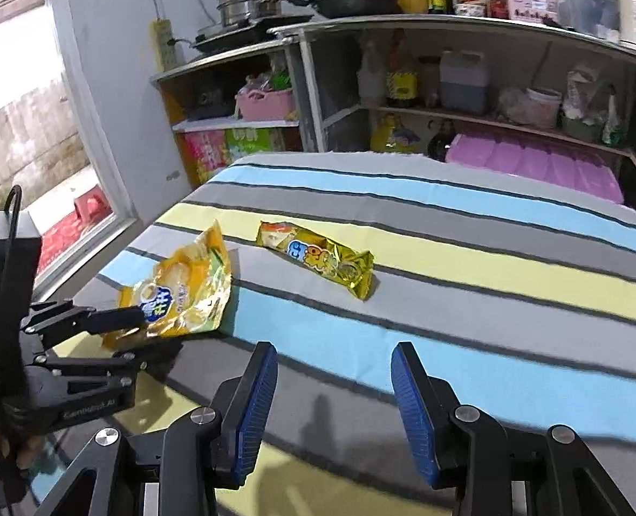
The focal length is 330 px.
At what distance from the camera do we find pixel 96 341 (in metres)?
0.247

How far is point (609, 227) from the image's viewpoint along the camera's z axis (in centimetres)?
25.2

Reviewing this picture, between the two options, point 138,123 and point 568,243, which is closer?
point 568,243

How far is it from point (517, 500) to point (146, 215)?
5.049 ft

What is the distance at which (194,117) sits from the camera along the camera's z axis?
1.281 m

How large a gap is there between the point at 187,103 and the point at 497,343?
4.872 ft

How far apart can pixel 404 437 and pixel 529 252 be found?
0.194m

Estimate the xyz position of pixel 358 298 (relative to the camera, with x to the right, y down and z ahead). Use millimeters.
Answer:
(30, 30, 243)

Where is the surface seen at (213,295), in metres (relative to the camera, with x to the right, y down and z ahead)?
(-0.085, 0.030, 0.258)

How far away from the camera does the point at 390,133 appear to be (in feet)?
3.896

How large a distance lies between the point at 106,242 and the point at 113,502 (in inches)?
58.77

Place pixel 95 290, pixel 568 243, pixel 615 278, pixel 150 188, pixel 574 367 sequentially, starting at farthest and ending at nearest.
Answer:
pixel 150 188 > pixel 95 290 > pixel 568 243 > pixel 615 278 > pixel 574 367

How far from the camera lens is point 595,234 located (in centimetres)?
24.8

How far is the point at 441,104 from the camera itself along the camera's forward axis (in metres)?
1.012

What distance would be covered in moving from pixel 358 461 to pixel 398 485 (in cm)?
2.6

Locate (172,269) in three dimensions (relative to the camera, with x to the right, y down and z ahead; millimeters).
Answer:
(-139, 10, 297)

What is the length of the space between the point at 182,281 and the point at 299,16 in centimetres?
115.5

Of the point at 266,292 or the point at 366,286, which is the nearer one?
the point at 366,286

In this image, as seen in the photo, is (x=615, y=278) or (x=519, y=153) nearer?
(x=615, y=278)

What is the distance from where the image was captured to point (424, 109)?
1.024 meters

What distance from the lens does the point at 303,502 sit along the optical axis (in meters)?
0.137

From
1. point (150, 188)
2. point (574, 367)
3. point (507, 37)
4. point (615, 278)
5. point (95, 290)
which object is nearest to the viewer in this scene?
point (574, 367)

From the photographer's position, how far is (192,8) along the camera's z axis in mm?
1125
